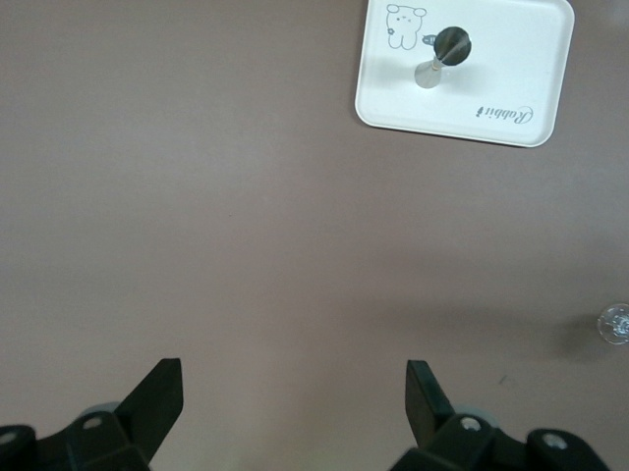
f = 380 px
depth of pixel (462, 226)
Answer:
24.0 in
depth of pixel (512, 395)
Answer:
25.3 in
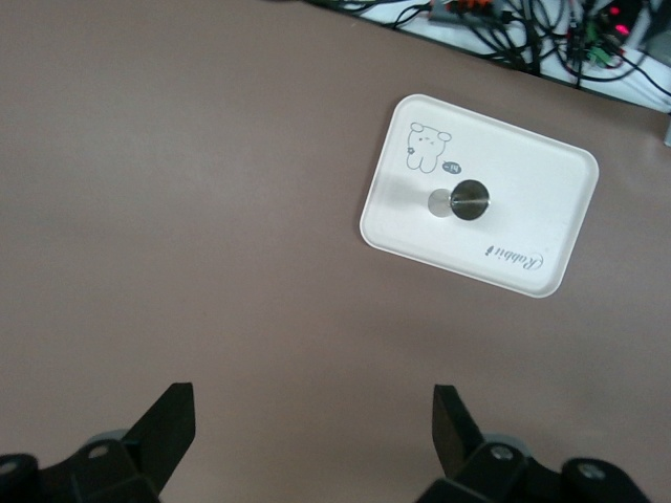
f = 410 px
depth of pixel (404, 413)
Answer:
24.1 in
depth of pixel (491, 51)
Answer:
22.1 in
